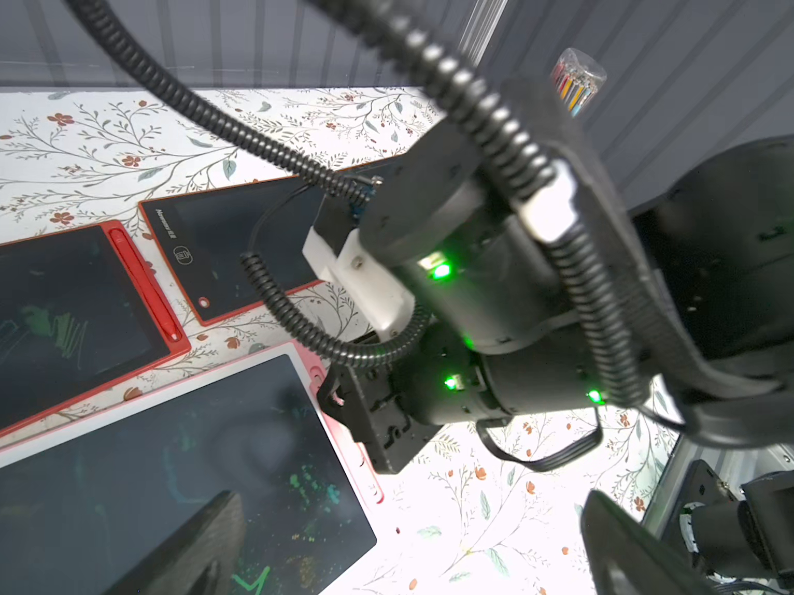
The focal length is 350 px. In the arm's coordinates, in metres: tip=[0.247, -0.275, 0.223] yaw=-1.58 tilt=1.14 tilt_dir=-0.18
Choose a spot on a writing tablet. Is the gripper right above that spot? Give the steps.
Writing tablet: pixel (42, 318)
Spot straight below the gripper: (307, 555)
Gap right in the picture: about -0.218 m
Gap up in the picture: about 0.133 m
Picture right, in the arm's axes = (cos(yaw), sin(yaw)) = (cos(-1.58), sin(-1.58)) = (-0.009, -1.000)
Picture up, in the arm's axes = (-sin(yaw), cos(yaw)) = (1.000, -0.009)
Move = gap right * picture right + gap up * picture up = -0.218 * (-0.009, -1.000) + 0.133 * (1.000, -0.009) = (0.135, 0.217) m
New position = tip + move = (0.247, -0.275) + (0.135, 0.217) = (0.382, -0.058) m
Length of the move = sqrt(0.135^2 + 0.217^2) = 0.256 m
Lined up (within 0.02 m)? 0.256 >= 0.02, so no
